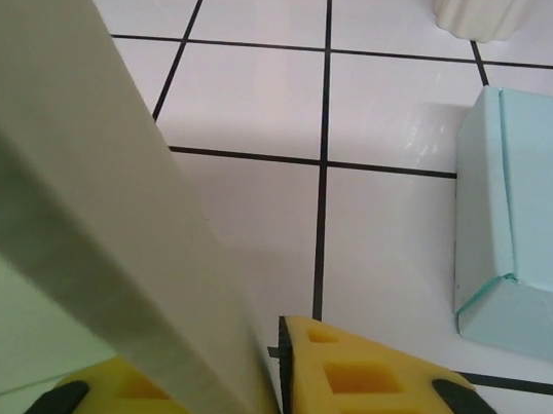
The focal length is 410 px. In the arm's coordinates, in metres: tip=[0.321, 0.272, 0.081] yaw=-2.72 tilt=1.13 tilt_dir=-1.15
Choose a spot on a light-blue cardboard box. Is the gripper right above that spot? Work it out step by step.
Light-blue cardboard box: at (516, 270)
Where the gripper would land: (263, 403)
Gap right in the picture ~ 0.086 m
Gap up in the picture ~ 0.031 m
Picture right, in the arm's axes = (cos(yaw), sin(yaw)) = (cos(-2.72), sin(-2.72)) = (-0.912, -0.409)
Picture up, in the arm's axes = (-sin(yaw), cos(yaw)) = (0.409, -0.912)
Move = gap right * picture right + gap up * picture up = 0.086 * (-0.912, -0.409) + 0.031 * (0.409, -0.912) = (-0.066, -0.063) m
Target = tip + move = (0.321, 0.272) + (-0.066, -0.063) = (0.255, 0.209) m
Length of the move = sqrt((-0.066)**2 + (-0.063)**2) = 0.091 m
Lined up (within 0.02 m)? 0.091 >= 0.02, so no
